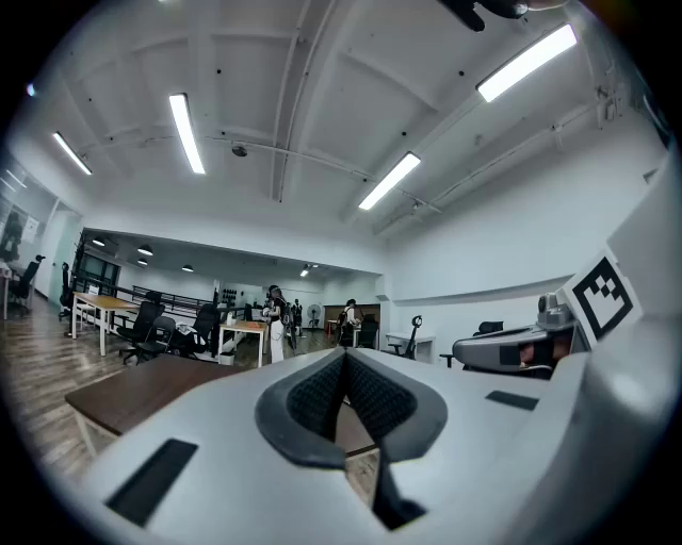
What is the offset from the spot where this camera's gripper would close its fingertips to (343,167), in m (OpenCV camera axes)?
(0.022, -1.456, 1.833)

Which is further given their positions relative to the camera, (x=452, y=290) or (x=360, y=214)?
(x=360, y=214)

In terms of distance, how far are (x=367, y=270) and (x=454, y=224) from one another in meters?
1.985

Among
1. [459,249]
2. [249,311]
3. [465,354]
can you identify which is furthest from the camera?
[249,311]

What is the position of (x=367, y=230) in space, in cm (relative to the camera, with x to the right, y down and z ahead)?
(62.7, -100.3, 382.2)

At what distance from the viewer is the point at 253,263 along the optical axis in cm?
517.9

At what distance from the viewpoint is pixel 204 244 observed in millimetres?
2413

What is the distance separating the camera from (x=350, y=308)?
3.883 m

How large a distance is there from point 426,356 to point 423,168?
10.588 feet

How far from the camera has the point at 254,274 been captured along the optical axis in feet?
16.866

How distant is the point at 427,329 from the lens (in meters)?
2.702

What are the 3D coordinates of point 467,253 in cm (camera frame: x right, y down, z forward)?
(196.7, -27.4, 212.7)

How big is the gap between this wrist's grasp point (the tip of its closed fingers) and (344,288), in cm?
571.3

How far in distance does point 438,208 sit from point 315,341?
515.2 cm

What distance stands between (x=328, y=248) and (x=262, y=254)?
1332mm

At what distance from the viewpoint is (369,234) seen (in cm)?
381.9

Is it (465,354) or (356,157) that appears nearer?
(465,354)

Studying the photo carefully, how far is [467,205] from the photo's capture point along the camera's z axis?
84.72 inches

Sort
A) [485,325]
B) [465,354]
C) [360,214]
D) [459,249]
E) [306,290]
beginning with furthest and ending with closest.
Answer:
1. [306,290]
2. [360,214]
3. [459,249]
4. [485,325]
5. [465,354]

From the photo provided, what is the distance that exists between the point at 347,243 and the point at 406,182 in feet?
5.671

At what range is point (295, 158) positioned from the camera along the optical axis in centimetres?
215.1

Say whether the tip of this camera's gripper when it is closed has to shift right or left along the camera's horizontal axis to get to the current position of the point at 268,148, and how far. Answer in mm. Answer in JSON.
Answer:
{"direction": "left", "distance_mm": 880}

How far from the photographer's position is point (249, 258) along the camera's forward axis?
16.917 ft

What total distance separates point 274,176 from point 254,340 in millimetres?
4511

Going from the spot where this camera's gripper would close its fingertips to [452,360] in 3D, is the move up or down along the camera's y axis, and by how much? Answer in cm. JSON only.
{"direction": "down", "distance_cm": 140.3}

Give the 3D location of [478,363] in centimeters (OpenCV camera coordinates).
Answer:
(14.6, 9.8, 12.5)

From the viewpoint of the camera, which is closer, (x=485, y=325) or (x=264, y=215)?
(x=485, y=325)
